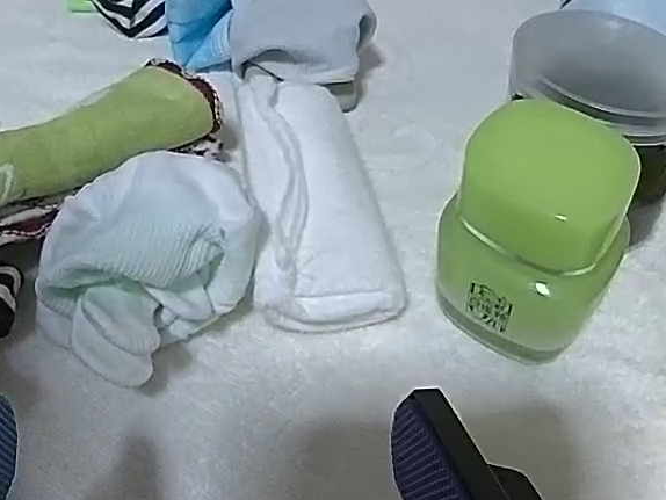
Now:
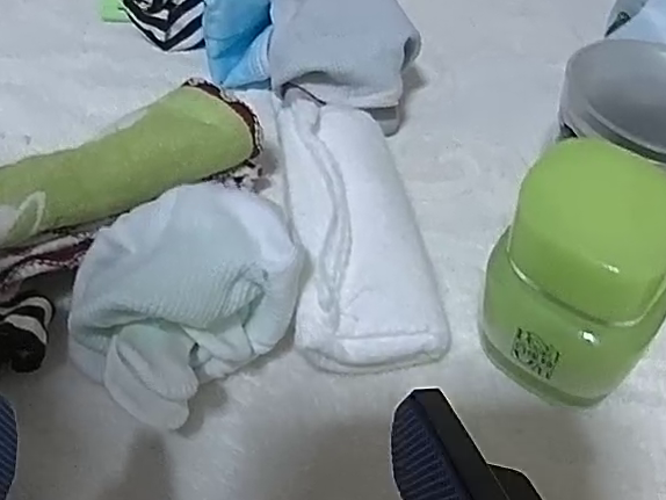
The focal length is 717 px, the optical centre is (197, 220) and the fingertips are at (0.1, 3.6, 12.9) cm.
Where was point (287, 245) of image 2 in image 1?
[243, 206]
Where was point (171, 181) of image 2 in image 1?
[133, 151]
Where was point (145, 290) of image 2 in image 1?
[108, 250]
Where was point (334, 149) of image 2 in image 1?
[292, 121]
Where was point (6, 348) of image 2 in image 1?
out of view
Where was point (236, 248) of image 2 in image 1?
[195, 210]
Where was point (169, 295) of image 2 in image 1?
[131, 255]
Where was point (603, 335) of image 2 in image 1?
[555, 286]
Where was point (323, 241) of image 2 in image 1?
[280, 205]
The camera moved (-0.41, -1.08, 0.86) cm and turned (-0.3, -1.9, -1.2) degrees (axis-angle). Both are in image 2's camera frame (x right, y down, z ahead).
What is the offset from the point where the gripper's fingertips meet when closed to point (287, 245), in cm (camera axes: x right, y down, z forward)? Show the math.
Match in image 1: (243, 206)
Lens distortion: small
Corrected for the turn = (243, 206) rotated by (0.3, 1.9, 1.2) degrees = (267, 203)
Parallax in y = 203 - 245 = -42 px
Pixels from centre = 203 - 220 = -17 px
Depth = (focal length * move down - pixels from centre * move ahead) / parallax = (717 * (-1.08) - (-17) * 0.86) / (-42) = (-774.36 - (-14.62)) / (-42) = -759.74 / (-42) = 18.1 cm
Right of the camera = (x - centre x) * depth / focal length = (287 - 197) * 18.1 / 717 = 2.3 cm
Down from the camera = (y - centre y) * depth / focal length = (245 - 220) * 18.1 / 717 = 0.6 cm
From the fingertips = (right, down, depth) - fingertips = (2.3, 0.6, 18.1) - (0.1, 3.6, 12.9) = (2.2, -3.0, 5.2) cm
If I closed now, would that point be between the fingertips? no
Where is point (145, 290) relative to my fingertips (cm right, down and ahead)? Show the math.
Match in image 1: (108, 250)
Lens distortion: small
Corrected for the turn = (108, 250) rotated by (0.3, 1.9, 1.2) degrees = (132, 245)
Parallax in y = 245 - 290 = -45 px
Pixels from centre = 245 - 220 = 25 px
Depth = (focal length * move down - pixels from centre * move ahead) / parallax = (717 * (-1.08) - 25 * 0.86) / (-45) = (-774.36 - 21.5) / (-45) = -795.86 / (-45) = 17.7 cm
Right of the camera = (x - centre x) * depth / focal length = (145 - 197) * 17.7 / 717 = -1.3 cm
Down from the camera = (y - centre y) * depth / focal length = (290 - 220) * 17.7 / 717 = 1.7 cm
From the fingertips = (right, down, depth) - fingertips = (-1.3, 1.7, 17.7) - (0.1, 3.6, 12.9) = (-1.4, -1.9, 4.8) cm
If I closed now, would that point be between the fingertips? no
